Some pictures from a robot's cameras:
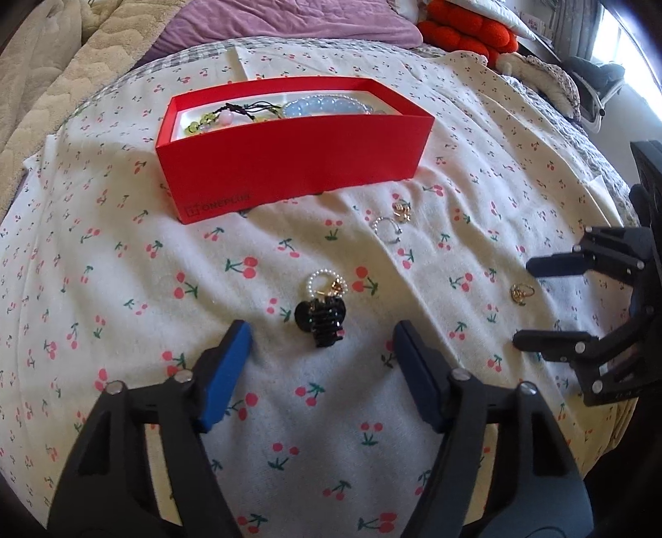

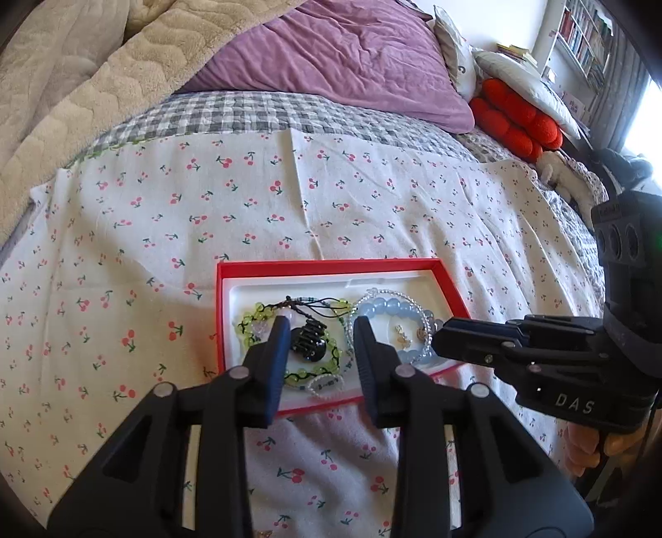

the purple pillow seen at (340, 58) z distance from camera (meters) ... 0.43
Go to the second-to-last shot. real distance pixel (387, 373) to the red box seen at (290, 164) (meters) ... 0.12
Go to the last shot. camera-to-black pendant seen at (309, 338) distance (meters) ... 0.14
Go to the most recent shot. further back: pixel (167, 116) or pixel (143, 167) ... pixel (167, 116)
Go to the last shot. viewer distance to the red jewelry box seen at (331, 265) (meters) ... 0.17
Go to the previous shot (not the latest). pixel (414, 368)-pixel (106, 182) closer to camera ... pixel (414, 368)
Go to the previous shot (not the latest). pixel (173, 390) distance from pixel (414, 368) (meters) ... 0.09
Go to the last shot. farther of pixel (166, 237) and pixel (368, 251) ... pixel (368, 251)
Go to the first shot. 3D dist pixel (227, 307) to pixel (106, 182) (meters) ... 0.17
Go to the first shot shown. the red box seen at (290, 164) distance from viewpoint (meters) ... 0.14
